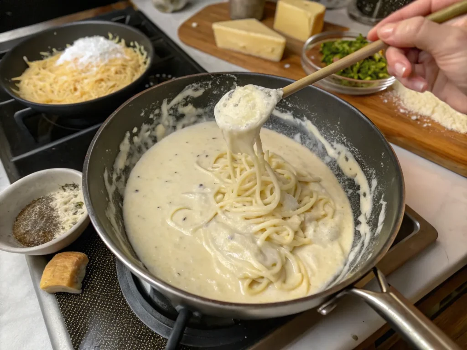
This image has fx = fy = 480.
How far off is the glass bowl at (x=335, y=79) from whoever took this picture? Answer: Maybe 0.613 meters.
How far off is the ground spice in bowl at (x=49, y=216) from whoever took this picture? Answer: Maybe 0.470 meters.
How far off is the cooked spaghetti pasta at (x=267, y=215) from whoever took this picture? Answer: Maybe 0.466 meters.
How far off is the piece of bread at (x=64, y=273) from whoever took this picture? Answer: Maybe 0.425 meters.
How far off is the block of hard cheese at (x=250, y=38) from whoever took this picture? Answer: Maybe 0.666 meters.
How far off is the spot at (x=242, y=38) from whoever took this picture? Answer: Maybe 0.672 meters.
